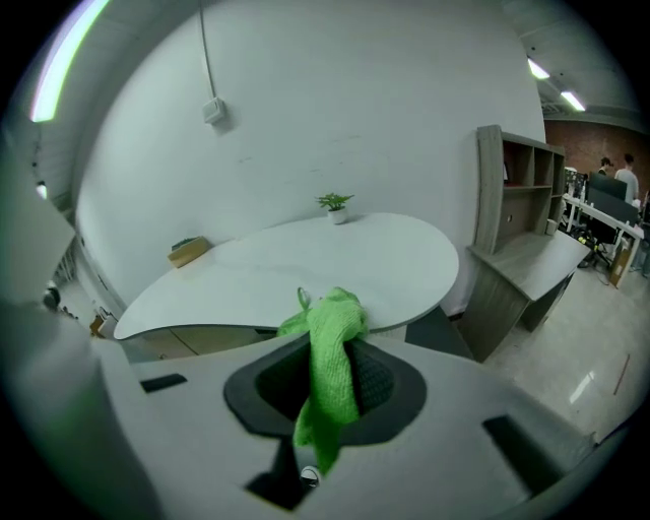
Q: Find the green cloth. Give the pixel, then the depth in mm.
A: x=330, y=366, 77 millimeters
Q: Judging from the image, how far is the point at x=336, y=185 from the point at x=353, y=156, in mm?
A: 131 millimeters
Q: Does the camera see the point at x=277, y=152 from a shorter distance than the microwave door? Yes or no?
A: microwave door not found
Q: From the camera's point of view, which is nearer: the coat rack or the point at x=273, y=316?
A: not found
